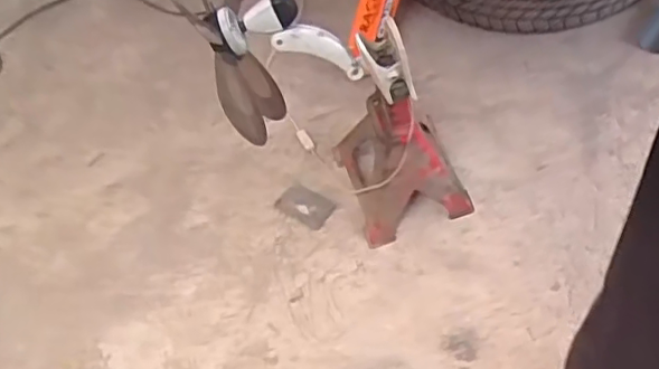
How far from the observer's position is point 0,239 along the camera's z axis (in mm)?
1432

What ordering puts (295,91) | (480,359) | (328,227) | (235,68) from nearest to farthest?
1. (235,68)
2. (480,359)
3. (328,227)
4. (295,91)

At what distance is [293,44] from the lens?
103.8 cm

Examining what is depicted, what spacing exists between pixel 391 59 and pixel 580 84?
628 mm

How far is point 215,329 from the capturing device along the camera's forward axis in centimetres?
132.9

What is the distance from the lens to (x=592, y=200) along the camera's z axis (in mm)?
1360

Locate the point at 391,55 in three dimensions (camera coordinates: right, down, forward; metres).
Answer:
(0.097, -0.203, 1.068)

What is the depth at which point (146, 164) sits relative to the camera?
151.4 cm

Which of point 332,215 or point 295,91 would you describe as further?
point 295,91

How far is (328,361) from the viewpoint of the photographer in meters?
1.255

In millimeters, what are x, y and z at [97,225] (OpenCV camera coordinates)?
(-478, 84, 1430)

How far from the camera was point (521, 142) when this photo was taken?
144.6 cm

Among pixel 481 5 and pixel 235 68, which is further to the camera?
pixel 481 5

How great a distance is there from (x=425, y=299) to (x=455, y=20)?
67.5cm

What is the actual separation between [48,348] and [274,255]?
45.9 centimetres

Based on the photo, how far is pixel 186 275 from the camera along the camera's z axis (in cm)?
136.8

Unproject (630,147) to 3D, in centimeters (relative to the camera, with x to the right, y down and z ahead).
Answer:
(62.4, -7.8, 139.3)

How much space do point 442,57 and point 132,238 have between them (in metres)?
0.787

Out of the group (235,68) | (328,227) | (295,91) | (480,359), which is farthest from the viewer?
(295,91)

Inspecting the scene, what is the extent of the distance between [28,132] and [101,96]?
0.593 feet

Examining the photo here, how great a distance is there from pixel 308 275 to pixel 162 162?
431mm

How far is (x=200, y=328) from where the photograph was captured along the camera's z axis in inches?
52.41
